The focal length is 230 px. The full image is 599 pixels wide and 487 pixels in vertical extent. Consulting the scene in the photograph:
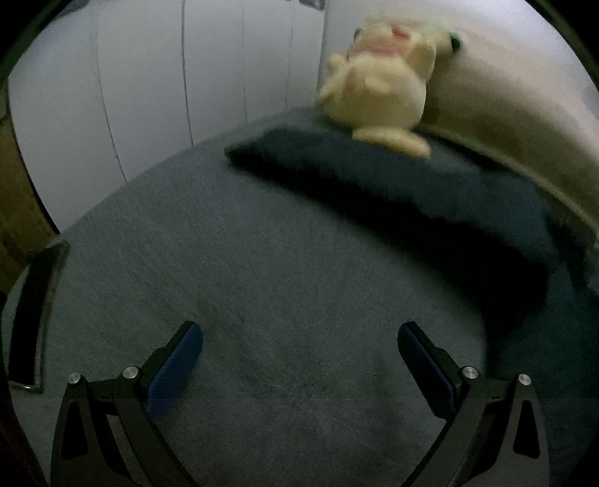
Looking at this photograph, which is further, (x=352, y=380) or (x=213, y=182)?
(x=213, y=182)

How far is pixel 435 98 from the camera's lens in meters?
0.365

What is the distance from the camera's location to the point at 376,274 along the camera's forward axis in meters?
0.158

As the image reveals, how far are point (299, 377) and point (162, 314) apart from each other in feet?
0.304

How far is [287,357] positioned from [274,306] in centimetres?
3.2

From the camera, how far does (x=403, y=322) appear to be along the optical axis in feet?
0.445

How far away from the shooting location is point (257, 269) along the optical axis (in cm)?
15.3

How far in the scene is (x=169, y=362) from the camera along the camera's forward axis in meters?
0.074

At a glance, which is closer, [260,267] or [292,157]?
[260,267]

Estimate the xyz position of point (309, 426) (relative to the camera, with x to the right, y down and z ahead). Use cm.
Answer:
(0.6, 8.6, 9.5)

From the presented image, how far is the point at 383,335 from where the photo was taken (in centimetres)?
12.9

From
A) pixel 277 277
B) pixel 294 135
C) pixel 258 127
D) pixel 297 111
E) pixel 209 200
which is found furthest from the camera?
pixel 297 111

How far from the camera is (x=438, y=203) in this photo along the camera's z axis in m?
0.151

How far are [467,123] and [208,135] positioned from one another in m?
1.142

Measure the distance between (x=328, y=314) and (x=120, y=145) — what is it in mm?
1038

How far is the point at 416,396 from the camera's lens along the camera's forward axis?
0.344 ft

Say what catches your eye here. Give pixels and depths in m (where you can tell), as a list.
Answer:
- dark flat slab (33, 311)
- grey bed (243, 262): 0.156 m
- yellow plush toy (378, 86): 0.259 m
- dark navy garment (393, 187): 0.169 m
- beige headboard (505, 112)

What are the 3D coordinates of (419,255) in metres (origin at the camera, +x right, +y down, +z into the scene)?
(0.101, -0.002, 0.174)
